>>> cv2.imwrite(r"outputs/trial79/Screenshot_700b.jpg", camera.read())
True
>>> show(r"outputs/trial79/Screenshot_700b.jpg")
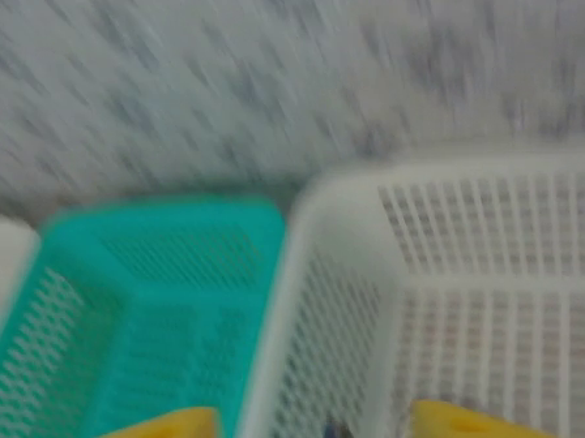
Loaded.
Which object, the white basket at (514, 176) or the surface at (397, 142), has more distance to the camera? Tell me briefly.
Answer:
The more distant is the surface at (397, 142).
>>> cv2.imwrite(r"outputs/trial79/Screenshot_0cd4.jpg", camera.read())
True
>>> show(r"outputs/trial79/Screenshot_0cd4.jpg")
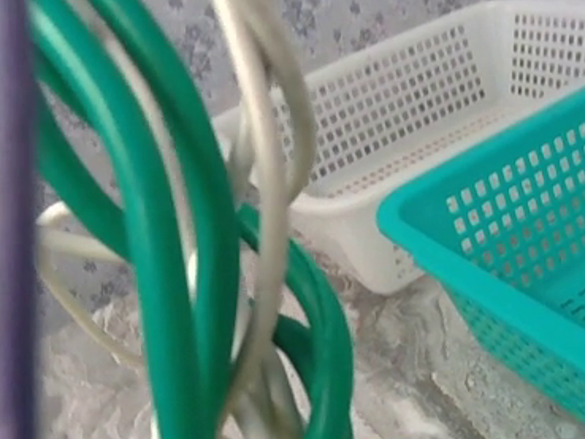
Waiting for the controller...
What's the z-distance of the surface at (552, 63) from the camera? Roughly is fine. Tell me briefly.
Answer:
The camera is 582 mm from the surface at (552, 63).
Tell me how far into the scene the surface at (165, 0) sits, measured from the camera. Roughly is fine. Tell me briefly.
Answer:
I'd estimate 566 mm.
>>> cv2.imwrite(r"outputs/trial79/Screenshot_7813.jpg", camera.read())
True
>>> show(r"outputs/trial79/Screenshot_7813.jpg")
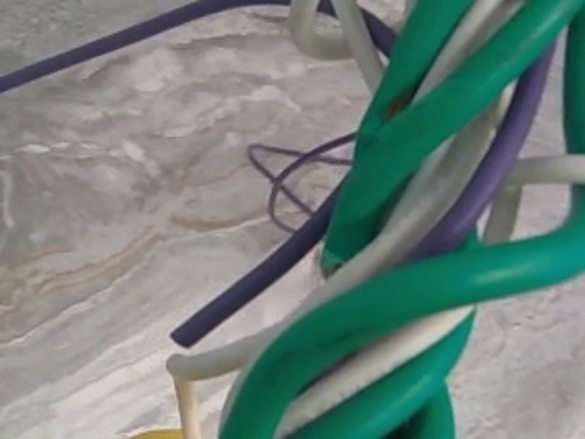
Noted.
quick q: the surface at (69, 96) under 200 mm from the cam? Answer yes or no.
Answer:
No
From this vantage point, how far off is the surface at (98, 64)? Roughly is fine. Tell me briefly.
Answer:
The depth is 275 mm.
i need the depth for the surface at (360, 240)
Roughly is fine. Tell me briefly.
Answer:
It's roughly 63 mm from the lens.
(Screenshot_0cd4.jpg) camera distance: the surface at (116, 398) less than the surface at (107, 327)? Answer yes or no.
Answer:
Yes
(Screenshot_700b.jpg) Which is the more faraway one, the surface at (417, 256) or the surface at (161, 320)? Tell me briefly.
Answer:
Farther: the surface at (161, 320)
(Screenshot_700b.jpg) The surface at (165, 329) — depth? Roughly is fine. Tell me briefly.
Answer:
About 481 mm.
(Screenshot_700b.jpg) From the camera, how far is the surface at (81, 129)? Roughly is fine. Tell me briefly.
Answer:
I'd say 427 mm.
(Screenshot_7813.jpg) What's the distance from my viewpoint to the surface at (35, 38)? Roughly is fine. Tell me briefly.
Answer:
270 mm or so.
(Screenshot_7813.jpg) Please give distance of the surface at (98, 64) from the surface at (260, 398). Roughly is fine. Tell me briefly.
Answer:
I'd say 236 mm.
